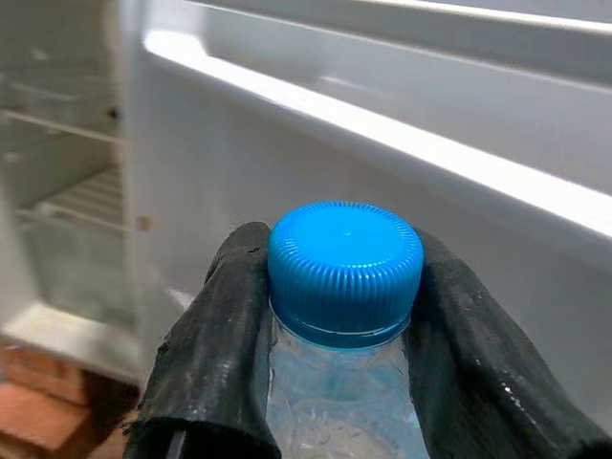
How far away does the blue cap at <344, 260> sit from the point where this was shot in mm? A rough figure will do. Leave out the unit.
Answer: 67
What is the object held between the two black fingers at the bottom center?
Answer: A clear bottle with a blue cap
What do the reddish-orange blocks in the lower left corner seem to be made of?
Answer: Brick or fired clay
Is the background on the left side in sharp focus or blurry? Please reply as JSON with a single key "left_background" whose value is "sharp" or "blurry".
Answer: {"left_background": "blurry"}
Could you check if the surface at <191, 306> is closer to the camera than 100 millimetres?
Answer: Yes
